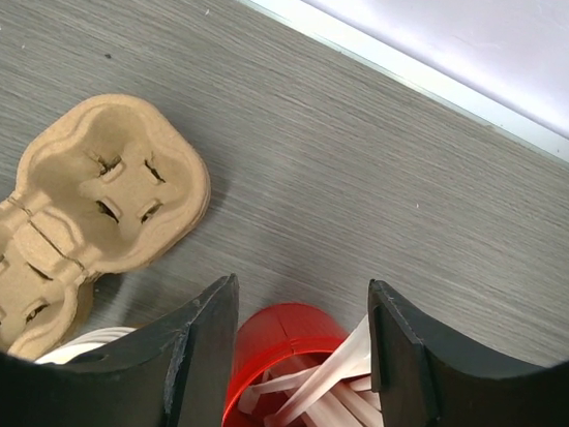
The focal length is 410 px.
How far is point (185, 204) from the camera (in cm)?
27.1
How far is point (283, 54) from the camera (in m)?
0.348
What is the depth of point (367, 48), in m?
0.370
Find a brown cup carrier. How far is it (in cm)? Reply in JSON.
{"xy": [112, 189], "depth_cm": 30.1}
